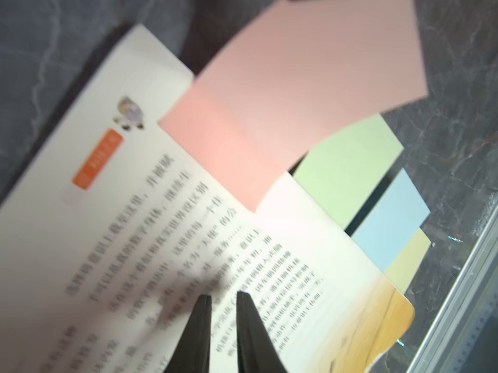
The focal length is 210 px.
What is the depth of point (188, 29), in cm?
7.7
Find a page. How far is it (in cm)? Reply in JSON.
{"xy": [115, 233], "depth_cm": 7.9}
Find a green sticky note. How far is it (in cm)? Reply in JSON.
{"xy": [341, 170], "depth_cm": 11.6}
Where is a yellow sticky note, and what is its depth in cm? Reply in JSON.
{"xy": [401, 271], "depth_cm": 17.0}
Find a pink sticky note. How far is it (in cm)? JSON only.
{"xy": [244, 106], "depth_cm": 7.9}
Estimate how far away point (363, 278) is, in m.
0.139
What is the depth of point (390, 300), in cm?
15.7
